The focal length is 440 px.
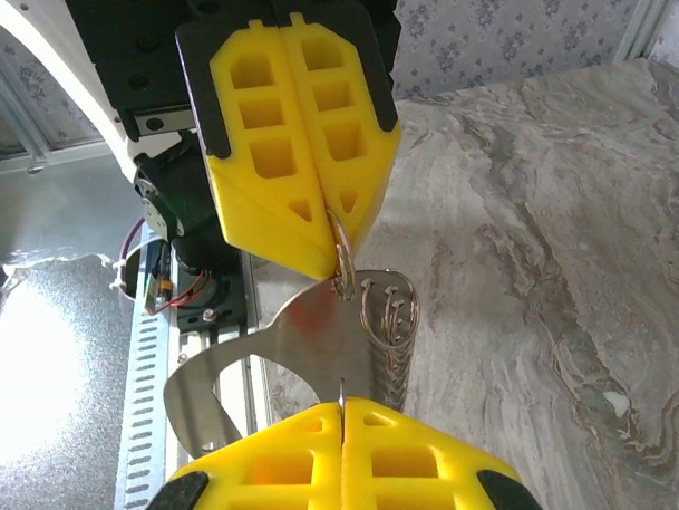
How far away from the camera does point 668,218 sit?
1.643 feet

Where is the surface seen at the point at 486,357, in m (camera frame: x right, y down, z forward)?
(0.136, 0.095, 0.402)

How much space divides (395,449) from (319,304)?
4.9 centimetres

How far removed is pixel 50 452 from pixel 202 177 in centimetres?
27.4

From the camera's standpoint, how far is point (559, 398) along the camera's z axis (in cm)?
37.2

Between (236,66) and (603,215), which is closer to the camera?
(236,66)

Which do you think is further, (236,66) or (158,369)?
(158,369)

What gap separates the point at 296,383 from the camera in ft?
1.305

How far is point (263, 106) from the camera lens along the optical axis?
10.9 centimetres

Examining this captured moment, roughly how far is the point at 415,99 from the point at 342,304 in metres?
0.654

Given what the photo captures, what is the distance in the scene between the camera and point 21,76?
60.7 centimetres

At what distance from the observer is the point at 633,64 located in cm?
73.4

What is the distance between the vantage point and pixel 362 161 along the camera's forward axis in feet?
0.362

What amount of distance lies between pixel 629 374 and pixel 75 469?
19.13 inches

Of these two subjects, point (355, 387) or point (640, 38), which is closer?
point (355, 387)

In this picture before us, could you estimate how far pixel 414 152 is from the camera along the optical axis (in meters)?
0.613

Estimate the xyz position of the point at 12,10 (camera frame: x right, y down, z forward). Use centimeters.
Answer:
(-26.3, -19.7, 34.8)

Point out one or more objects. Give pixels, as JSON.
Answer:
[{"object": "keyring", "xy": [387, 323]}]
